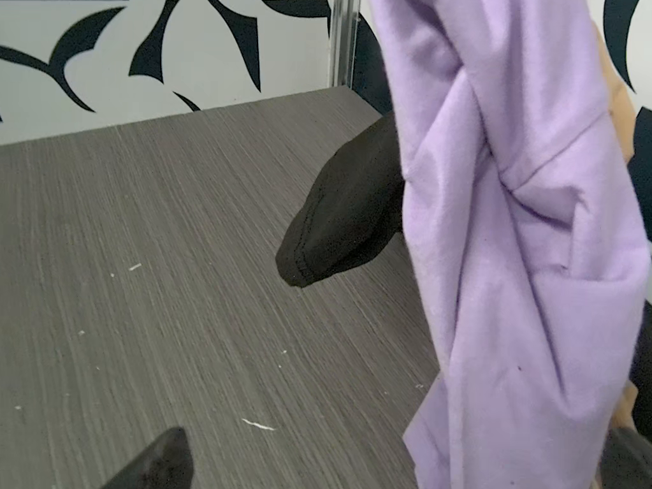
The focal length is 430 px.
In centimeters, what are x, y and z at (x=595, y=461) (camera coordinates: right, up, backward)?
(9.8, -7.4, -14.7)

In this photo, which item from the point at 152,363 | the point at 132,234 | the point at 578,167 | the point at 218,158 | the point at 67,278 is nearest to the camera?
the point at 578,167

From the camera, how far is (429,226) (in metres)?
0.128

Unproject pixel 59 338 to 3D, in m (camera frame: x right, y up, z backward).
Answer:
(-0.197, -0.064, -0.379)

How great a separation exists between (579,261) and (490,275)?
0.097 ft

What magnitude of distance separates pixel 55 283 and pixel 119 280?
0.048m

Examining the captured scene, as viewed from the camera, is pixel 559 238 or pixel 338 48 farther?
pixel 338 48

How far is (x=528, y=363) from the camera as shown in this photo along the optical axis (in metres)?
0.136

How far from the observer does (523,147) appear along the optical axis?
0.126 meters

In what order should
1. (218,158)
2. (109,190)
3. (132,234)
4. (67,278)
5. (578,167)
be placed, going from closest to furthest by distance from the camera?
1. (578,167)
2. (67,278)
3. (132,234)
4. (109,190)
5. (218,158)

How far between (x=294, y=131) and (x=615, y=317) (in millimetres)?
525

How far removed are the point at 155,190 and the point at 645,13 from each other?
20.32 inches

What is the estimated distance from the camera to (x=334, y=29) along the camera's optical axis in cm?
71.3

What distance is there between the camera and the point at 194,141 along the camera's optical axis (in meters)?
0.575

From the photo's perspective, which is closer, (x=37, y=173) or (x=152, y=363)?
(x=152, y=363)

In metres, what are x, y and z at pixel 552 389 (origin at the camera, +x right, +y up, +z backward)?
(0.076, -0.046, -0.136)

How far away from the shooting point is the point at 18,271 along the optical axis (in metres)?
0.425

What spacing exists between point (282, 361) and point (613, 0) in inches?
16.62

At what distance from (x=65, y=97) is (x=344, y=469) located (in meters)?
0.568

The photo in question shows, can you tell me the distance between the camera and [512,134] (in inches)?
4.92

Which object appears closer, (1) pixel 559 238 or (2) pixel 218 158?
(1) pixel 559 238

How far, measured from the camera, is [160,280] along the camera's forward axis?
420 mm

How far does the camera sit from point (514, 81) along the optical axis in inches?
4.62
